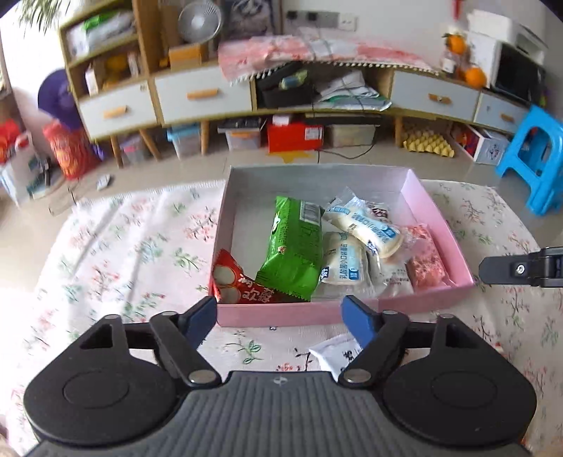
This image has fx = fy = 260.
the spot at pixel (201, 146) z-depth (inches): 39.2
camera range to the spot at pixel (336, 181) (inches): 12.9
sensor-to-spot at pixel (407, 102) distance (inches): 32.9
the spot at pixel (341, 360) observed depth (inches): 7.1
the spot at pixel (89, 180) compared to the spot at pixel (145, 120), nearer: spot at pixel (145, 120)
